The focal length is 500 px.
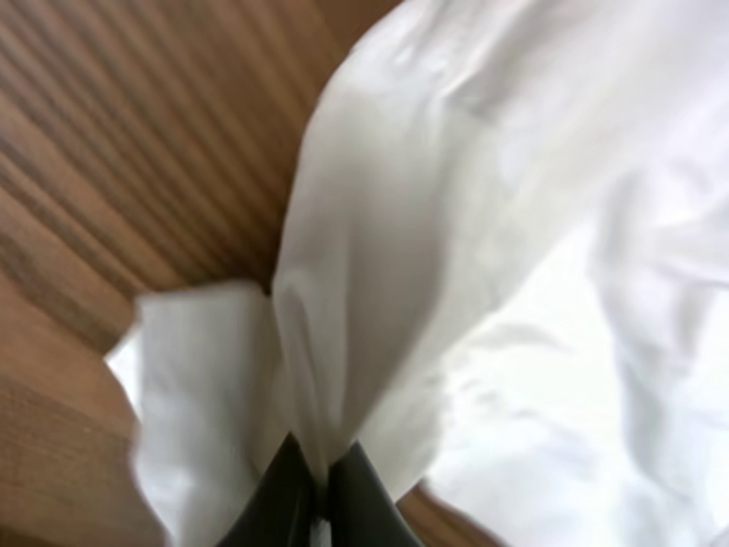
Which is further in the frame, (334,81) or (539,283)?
(539,283)

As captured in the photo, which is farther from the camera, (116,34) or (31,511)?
(31,511)

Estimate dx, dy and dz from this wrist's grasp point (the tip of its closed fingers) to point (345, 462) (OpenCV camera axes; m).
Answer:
(0.005, -0.005, -0.019)

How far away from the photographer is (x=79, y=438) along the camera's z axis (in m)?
0.18

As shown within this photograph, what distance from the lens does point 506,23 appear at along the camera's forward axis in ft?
0.54

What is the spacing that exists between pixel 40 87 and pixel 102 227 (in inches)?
1.61

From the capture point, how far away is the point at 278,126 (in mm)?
147

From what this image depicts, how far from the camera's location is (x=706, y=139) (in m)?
0.22

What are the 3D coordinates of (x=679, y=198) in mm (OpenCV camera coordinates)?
(141, -34, 231)

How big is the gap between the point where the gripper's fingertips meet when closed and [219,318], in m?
0.09

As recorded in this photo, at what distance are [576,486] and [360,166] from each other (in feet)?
0.89

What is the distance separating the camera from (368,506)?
6.3 cm

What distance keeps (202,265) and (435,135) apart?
0.298ft

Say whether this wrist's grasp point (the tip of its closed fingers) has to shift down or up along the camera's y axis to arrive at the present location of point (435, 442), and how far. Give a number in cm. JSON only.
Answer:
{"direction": "down", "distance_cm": 4.9}

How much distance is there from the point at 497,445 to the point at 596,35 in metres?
0.20

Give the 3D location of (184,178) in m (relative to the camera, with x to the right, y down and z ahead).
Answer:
(-0.054, -0.029, 0.144)

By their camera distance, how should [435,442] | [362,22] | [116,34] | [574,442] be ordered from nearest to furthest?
1. [116,34]
2. [362,22]
3. [435,442]
4. [574,442]

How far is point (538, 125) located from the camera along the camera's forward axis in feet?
0.61

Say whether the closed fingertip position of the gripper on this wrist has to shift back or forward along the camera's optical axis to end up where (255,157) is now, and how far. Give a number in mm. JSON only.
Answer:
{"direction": "forward", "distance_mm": 54}

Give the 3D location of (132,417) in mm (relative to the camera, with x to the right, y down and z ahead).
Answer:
(-88, 54, 180)

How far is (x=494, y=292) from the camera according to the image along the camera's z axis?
21.5cm

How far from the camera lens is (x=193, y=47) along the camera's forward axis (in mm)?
129

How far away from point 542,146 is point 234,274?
0.12 m

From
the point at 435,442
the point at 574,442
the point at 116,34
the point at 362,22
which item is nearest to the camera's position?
the point at 116,34

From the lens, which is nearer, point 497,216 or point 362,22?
point 362,22

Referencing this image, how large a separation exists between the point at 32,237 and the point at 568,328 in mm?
224

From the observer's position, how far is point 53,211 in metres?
0.14
